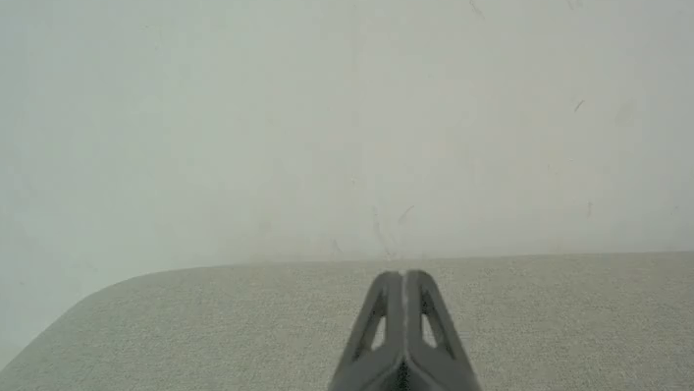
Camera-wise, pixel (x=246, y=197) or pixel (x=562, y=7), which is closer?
pixel (x=562, y=7)
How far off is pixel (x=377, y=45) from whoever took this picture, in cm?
53.9
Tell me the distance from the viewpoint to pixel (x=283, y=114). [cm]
58.5
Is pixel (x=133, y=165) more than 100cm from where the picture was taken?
No
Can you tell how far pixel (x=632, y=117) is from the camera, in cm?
51.5
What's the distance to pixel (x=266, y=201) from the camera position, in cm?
63.2
